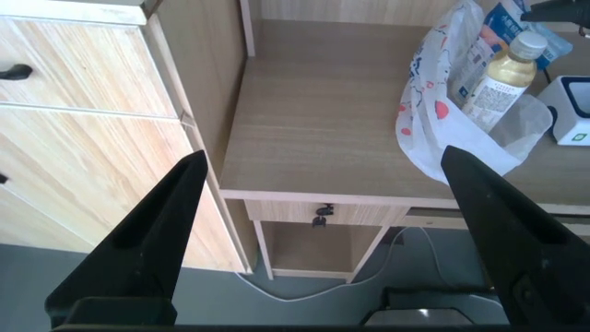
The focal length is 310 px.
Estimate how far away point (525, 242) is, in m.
0.083
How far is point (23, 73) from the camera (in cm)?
35.1
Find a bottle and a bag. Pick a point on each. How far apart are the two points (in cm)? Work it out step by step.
Bottle: at (509, 77), depth ≈ 43.4 cm
Bag: at (433, 124), depth ≈ 47.0 cm
Gap across the image ≈ 11.2 cm
Depth gap = 47.0 - 43.4 = 3.6 cm
Total distance = sqrt(gap across the image^2 + depth gap^2) = sqrt(11.2^2 + 3.6^2) = 11.8 cm
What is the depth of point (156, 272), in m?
0.088
